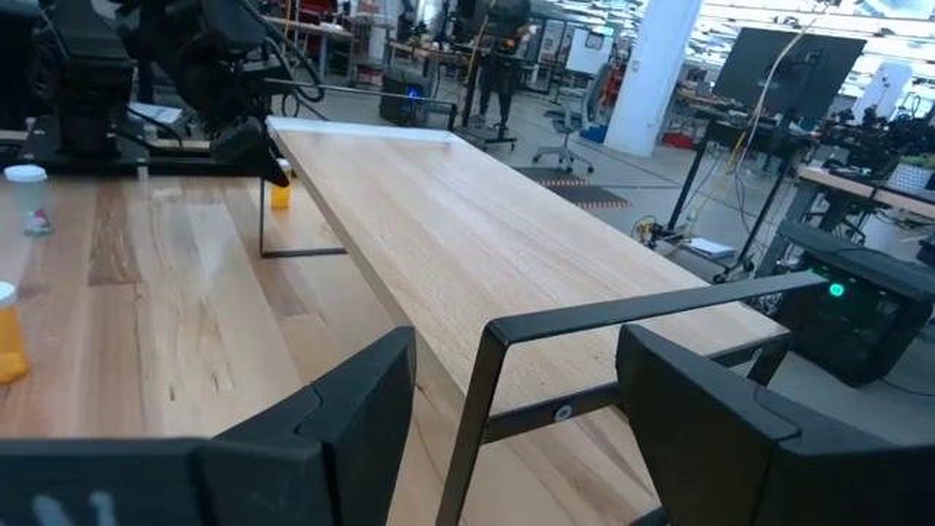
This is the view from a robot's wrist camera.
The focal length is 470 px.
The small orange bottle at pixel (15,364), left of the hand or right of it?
Easy: left.
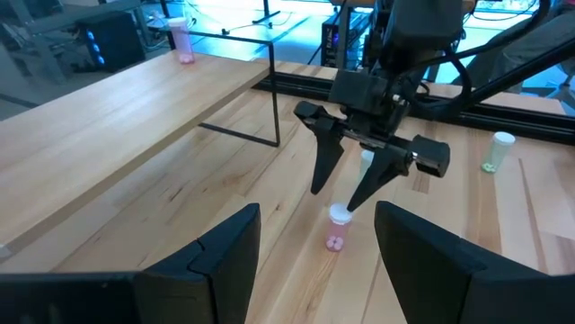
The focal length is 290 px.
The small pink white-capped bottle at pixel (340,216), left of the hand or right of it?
Easy: right.
